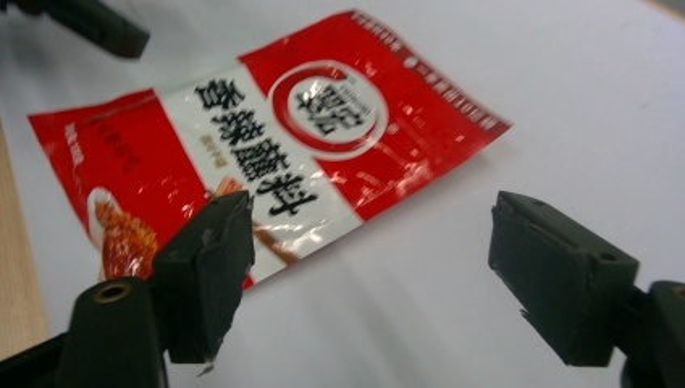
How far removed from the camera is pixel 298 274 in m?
0.173

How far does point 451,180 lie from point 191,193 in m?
0.143

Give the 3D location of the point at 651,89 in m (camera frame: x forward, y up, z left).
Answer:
(0.260, 0.077, -0.231)

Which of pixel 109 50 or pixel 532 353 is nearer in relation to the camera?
pixel 532 353

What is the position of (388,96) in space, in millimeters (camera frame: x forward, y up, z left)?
(219, 61, -29)

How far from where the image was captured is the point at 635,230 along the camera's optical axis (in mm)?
196

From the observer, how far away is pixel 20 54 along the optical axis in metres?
0.237

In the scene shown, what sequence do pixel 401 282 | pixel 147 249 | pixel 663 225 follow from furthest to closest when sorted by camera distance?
pixel 663 225 → pixel 401 282 → pixel 147 249

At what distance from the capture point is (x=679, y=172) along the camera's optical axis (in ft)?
0.721

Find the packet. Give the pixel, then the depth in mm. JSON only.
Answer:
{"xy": [283, 138], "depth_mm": 204}

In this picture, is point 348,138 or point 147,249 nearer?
point 147,249

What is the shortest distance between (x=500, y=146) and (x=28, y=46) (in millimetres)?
326

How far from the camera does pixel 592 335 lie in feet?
0.219

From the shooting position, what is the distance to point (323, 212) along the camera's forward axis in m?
0.177

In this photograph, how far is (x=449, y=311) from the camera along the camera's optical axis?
16.8 centimetres

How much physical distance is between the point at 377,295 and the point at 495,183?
10.0cm

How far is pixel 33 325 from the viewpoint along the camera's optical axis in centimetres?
15.3

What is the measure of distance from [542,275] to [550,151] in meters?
0.177
